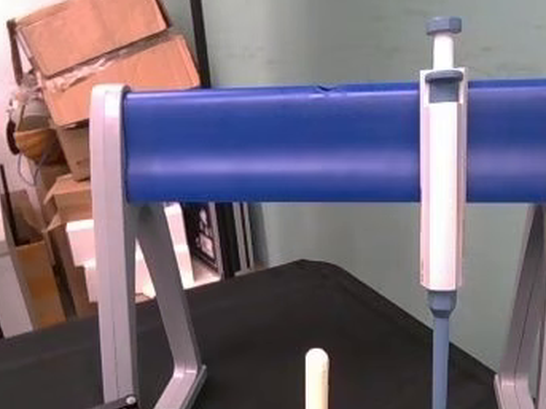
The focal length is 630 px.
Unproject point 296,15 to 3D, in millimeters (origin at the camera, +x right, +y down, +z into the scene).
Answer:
(48, -378, 1318)

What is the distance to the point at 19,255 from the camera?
2037 mm

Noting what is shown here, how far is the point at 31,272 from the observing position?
2065 mm

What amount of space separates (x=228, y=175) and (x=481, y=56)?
0.598 m

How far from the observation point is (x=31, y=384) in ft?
1.905

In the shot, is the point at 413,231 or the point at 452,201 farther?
the point at 413,231

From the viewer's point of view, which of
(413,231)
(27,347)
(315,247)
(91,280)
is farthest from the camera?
(91,280)

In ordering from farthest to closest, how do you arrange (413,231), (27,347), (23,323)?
1. (23,323)
2. (413,231)
3. (27,347)

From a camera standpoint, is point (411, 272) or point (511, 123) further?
point (411, 272)

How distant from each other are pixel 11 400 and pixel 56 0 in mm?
2158

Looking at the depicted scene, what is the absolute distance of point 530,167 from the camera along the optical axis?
357mm

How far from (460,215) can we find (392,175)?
4.8cm

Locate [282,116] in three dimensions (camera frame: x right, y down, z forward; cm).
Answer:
(0.6, -5.1, 38.2)

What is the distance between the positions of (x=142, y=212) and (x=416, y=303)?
79.7 centimetres

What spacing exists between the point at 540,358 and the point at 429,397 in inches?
6.74

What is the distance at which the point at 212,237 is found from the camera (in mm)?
1700

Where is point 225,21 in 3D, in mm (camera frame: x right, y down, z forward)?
(-121, -459, 1654)

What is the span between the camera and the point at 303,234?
1522 millimetres

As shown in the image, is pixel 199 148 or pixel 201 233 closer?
pixel 199 148

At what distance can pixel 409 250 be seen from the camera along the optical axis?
3.659 feet

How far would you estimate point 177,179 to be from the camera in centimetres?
39.8

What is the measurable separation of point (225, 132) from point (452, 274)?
159 millimetres

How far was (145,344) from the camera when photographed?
25.02 inches
